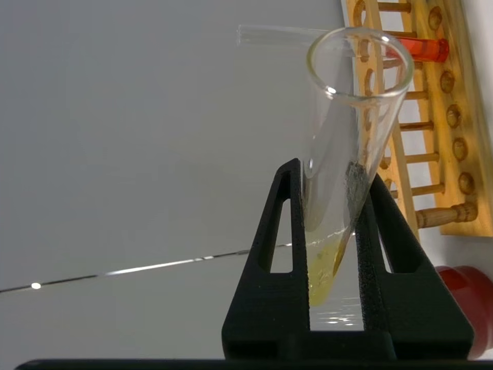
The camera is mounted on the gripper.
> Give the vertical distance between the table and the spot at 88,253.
0.368 m
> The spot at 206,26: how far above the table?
0.199 m
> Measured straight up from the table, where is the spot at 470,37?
0.000 m
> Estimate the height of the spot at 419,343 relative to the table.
0.186 m
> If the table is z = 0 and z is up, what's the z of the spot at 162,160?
0.274 m
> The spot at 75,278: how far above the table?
0.386 m
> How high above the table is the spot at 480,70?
0.000 m
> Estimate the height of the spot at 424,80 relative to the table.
0.016 m
